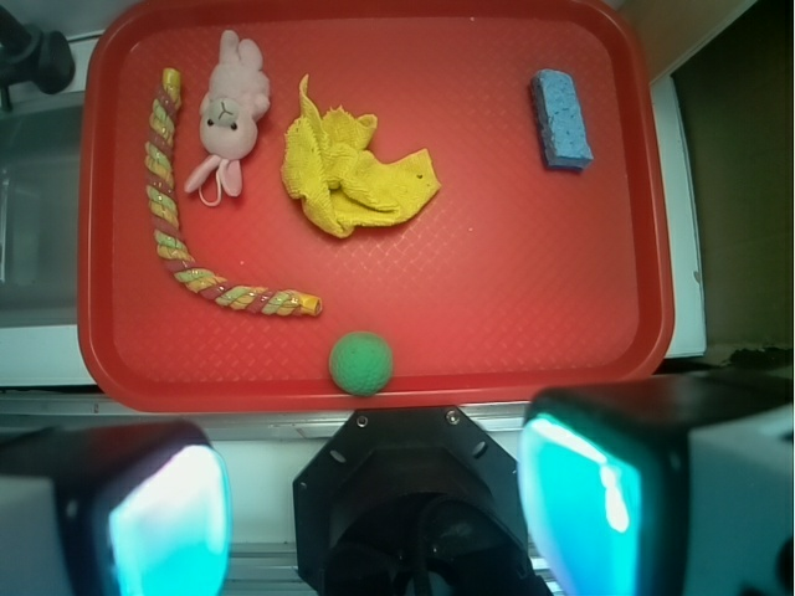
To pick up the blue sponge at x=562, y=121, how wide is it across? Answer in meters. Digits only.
0.032
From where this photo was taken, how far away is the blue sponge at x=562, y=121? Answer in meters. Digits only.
0.283
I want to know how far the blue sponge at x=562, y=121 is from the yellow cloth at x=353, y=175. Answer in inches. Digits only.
6.1
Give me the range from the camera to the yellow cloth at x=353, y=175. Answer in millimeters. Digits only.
262
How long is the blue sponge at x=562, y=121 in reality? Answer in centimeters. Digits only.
7.3
